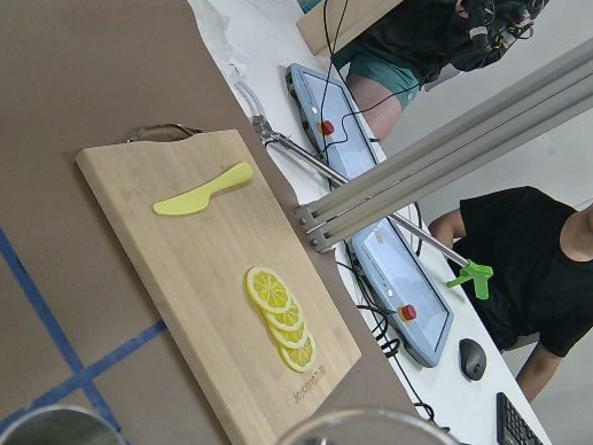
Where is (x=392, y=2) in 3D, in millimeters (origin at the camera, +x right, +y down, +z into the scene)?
(225, -513, 1242)

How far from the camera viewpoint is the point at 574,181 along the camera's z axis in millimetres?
2310

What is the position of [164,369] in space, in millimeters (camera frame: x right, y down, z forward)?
(-113, 127, 459)

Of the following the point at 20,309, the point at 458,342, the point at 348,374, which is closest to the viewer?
the point at 20,309

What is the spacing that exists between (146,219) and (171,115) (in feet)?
0.57

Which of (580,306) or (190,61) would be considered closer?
(190,61)

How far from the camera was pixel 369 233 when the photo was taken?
1.05m

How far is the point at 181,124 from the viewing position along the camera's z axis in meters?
0.63

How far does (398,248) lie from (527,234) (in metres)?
0.66

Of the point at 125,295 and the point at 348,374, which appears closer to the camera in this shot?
the point at 125,295

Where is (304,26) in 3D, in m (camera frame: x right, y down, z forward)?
(0.020, -0.477, 1.307)

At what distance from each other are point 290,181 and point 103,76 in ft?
1.48

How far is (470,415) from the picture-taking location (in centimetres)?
109.0

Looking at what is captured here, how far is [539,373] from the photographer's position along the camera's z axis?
160.2 centimetres

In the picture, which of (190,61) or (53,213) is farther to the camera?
(190,61)

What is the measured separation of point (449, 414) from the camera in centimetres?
102.3

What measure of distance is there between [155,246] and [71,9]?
0.926 feet

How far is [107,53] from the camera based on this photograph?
585 millimetres

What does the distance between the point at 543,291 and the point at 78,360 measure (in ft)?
4.80

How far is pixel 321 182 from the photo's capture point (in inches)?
41.04

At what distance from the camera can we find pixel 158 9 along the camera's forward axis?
0.70 meters

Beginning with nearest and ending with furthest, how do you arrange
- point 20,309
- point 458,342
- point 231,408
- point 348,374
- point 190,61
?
1. point 20,309
2. point 231,408
3. point 348,374
4. point 190,61
5. point 458,342

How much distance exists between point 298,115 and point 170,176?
0.60m
